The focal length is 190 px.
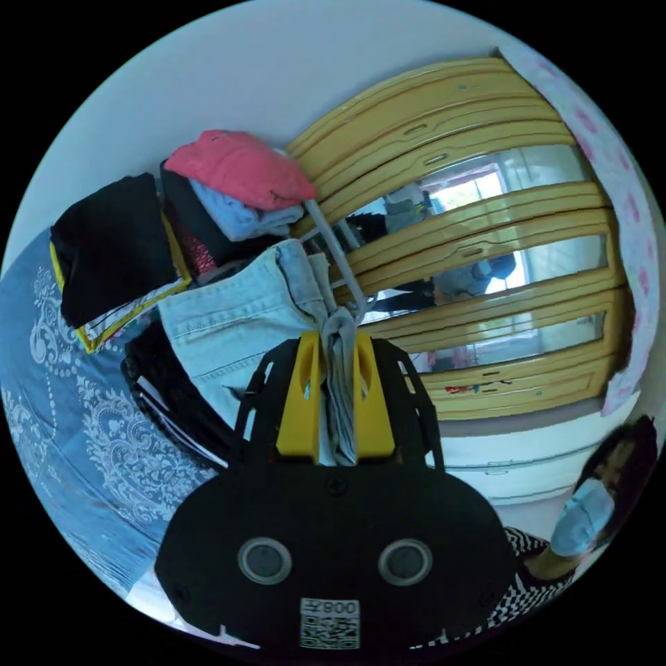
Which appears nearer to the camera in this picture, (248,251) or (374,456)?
(374,456)

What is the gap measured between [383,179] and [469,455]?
6.776 ft

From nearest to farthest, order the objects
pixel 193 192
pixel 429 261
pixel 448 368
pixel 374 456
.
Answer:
pixel 374 456 → pixel 193 192 → pixel 429 261 → pixel 448 368

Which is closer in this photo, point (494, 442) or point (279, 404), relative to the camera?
point (279, 404)

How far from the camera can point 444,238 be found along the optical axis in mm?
709

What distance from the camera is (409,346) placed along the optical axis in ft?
3.70

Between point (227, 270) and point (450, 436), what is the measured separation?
1741 mm

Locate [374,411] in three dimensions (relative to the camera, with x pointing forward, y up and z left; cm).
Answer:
(7.5, -2.9, -1.5)

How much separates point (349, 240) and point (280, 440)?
3.237ft

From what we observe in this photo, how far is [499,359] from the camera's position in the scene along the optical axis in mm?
882

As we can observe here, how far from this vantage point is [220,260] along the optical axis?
508mm

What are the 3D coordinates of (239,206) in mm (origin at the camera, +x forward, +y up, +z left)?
(394, 337, 250)

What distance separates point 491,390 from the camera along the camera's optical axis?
983 millimetres

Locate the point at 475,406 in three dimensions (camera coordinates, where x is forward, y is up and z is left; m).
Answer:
(1.106, -0.472, -0.962)

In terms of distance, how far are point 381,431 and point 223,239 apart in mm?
620

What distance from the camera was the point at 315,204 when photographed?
724mm

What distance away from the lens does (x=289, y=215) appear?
1.854 ft

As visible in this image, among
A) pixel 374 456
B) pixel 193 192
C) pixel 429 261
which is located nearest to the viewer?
pixel 374 456

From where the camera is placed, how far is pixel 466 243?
672 mm

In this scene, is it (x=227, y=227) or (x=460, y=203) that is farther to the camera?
(x=460, y=203)

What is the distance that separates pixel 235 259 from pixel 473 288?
40.32 inches

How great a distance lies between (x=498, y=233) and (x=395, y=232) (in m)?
0.47

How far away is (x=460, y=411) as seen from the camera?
3.934 feet
